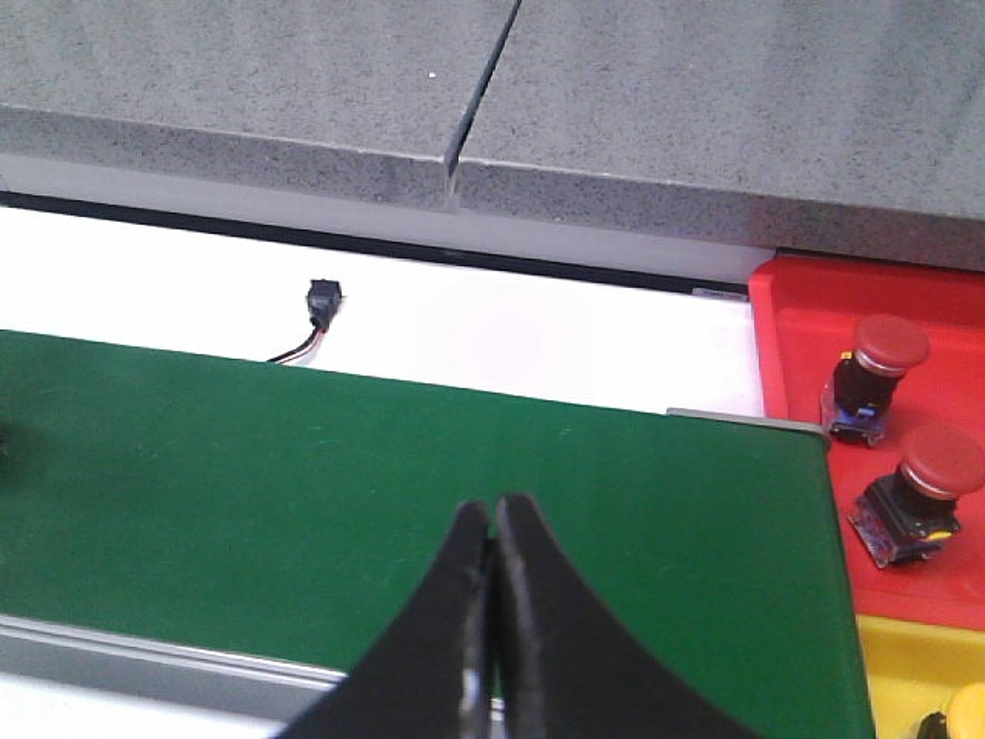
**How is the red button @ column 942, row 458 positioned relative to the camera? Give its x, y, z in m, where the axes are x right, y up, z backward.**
0.210, -0.049, -0.353

